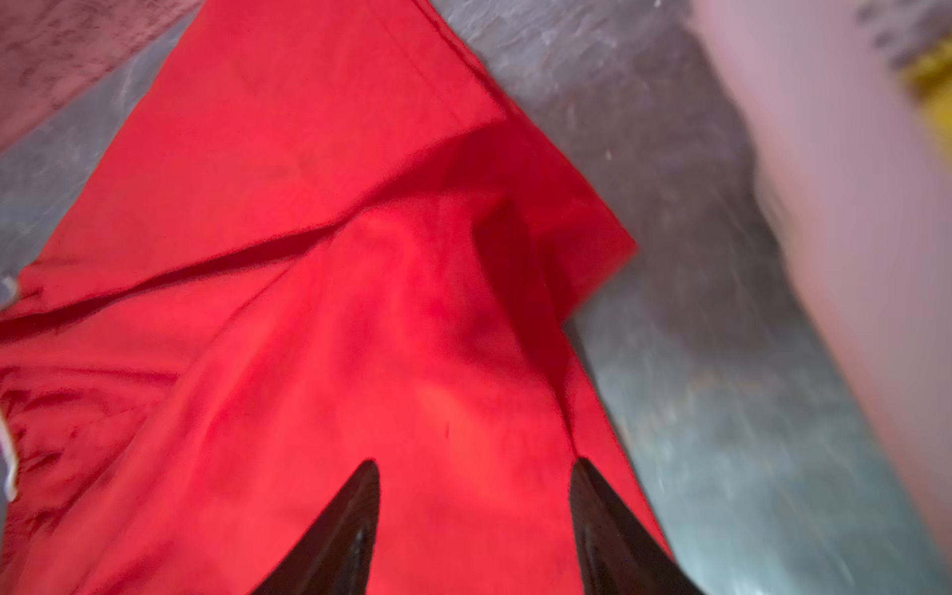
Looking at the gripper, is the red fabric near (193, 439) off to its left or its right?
Left
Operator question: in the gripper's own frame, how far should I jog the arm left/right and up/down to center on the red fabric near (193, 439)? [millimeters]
156 mm to the left, 67 mm down
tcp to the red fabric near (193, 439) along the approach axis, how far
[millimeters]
Approx. 74 mm
